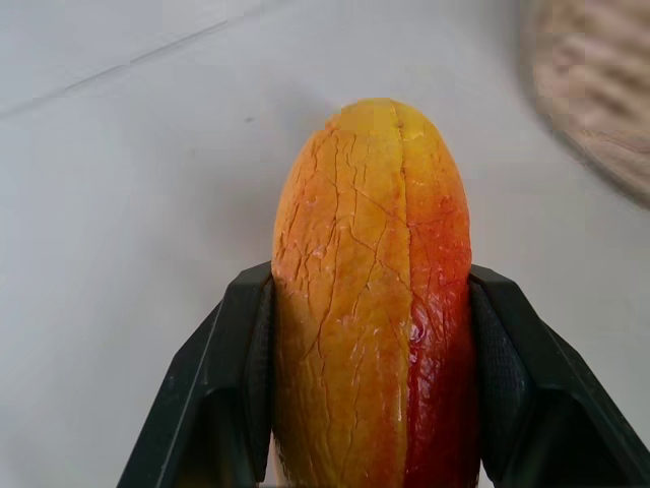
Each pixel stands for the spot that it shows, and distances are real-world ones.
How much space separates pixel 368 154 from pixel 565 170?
0.124 metres

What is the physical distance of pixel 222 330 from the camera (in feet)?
0.213

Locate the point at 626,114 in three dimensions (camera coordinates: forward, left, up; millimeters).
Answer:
(147, -112, 49)

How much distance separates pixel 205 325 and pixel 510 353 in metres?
0.051

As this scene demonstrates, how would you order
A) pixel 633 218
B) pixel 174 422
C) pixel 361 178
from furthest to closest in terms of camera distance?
pixel 633 218 → pixel 361 178 → pixel 174 422

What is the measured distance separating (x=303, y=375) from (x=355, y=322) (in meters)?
0.013

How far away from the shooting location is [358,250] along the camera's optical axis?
7.2cm

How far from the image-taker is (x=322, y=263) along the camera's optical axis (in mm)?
73

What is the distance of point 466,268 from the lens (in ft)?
0.258

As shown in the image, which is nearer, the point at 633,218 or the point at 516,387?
the point at 516,387

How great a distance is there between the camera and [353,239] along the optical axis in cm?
7.3

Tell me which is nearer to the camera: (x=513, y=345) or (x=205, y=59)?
(x=513, y=345)

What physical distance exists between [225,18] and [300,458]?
211 mm

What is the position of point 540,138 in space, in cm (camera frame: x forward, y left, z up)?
(17.2, -9.3, 4.6)

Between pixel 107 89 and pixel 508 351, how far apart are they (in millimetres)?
199

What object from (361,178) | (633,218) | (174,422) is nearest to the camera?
(174,422)

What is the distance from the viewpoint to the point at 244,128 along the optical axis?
0.171 meters

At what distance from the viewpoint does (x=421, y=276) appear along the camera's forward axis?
2.77 inches

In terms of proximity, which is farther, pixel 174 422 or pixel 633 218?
pixel 633 218

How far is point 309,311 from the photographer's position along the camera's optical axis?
2.80 inches

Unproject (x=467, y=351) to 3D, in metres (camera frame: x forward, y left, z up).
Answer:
(0.072, -0.026, -0.019)

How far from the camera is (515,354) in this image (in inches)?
2.41
